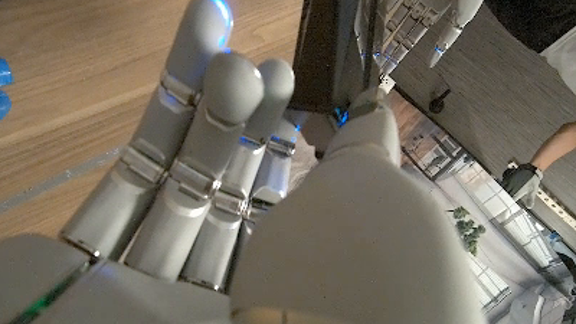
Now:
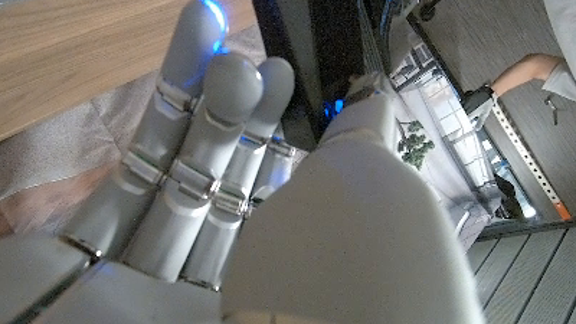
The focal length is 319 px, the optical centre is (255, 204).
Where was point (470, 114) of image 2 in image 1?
[515, 194]
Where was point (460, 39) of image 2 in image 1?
[474, 124]
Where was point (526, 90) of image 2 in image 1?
[556, 162]
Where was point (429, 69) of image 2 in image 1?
[460, 157]
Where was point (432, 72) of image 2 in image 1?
[464, 160]
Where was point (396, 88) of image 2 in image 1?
[432, 178]
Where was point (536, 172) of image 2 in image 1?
out of view
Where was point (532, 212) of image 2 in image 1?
out of view
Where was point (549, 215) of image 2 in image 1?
out of view
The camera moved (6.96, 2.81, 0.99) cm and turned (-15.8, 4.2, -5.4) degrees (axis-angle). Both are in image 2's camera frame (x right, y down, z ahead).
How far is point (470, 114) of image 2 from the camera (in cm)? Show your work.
Match in image 1: (515, 194)
Lens distortion: small, but non-square pixels can throw off triangulation
Estimated depth: about 112.7 cm
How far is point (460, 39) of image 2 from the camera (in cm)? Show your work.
Match in image 1: (474, 124)
Lens distortion: small, but non-square pixels can throw off triangulation
Estimated depth: about 182.4 cm
